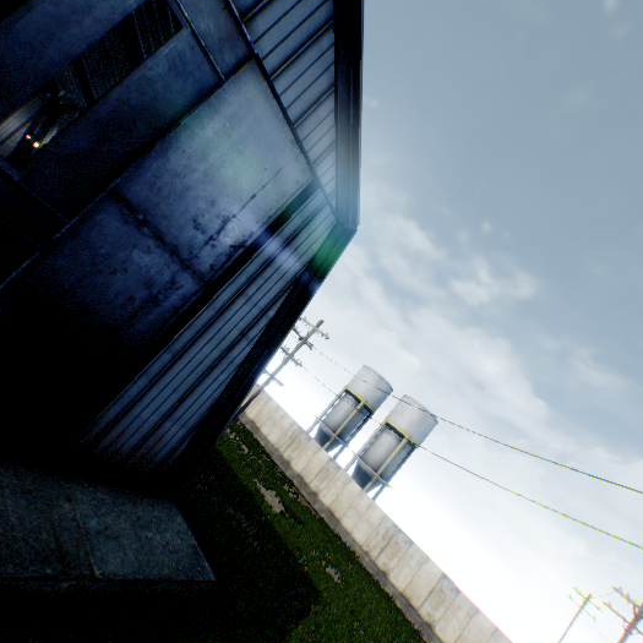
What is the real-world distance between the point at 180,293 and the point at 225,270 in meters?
1.36

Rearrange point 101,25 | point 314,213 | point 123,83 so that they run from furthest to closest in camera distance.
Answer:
point 314,213
point 123,83
point 101,25

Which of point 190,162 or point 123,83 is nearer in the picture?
point 123,83

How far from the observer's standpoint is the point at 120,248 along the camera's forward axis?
879 cm

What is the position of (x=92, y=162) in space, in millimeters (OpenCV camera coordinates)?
(-4506, -3133, 7557)

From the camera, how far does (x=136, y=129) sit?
25.6 ft

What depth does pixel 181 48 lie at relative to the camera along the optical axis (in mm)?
7664

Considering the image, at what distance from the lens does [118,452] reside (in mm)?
11377

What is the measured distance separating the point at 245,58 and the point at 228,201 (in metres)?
3.18

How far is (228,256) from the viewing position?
10766 mm

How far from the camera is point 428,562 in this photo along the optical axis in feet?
85.9

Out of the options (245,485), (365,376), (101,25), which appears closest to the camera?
(101,25)

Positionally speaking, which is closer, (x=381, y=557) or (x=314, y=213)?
(x=314, y=213)

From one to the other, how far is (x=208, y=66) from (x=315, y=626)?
59.1ft

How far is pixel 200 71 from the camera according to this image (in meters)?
8.06

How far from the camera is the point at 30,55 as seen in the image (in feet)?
20.7

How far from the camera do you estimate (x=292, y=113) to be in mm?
10062

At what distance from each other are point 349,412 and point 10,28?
3822 cm

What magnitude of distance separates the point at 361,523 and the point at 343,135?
1056 inches

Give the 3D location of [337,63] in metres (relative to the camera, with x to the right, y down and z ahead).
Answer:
(0.40, -6.76, 10.12)

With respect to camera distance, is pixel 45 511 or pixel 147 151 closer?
pixel 147 151

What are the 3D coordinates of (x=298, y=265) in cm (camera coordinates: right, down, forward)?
(-77, -184, 1267)

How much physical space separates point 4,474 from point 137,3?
9962mm
